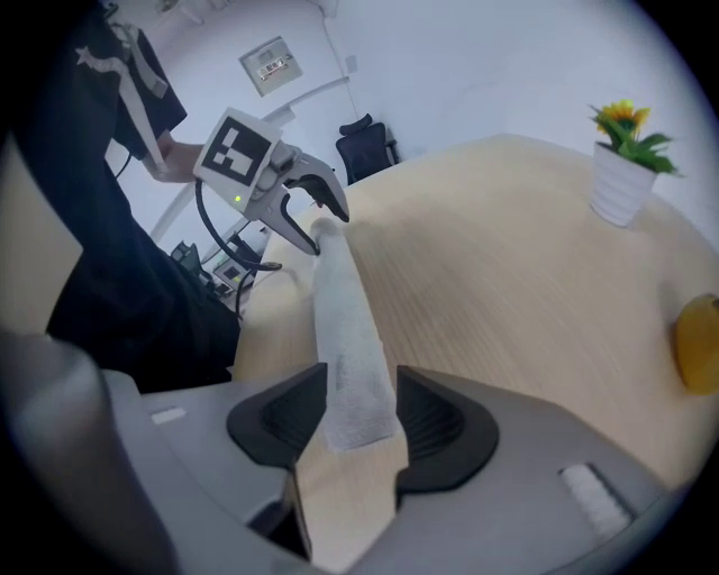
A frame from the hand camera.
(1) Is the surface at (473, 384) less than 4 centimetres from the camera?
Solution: No
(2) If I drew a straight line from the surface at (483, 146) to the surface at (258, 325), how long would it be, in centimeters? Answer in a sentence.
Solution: It comes to 75.7 centimetres.
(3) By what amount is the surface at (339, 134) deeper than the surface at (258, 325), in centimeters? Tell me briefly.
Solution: 120.8 centimetres behind.
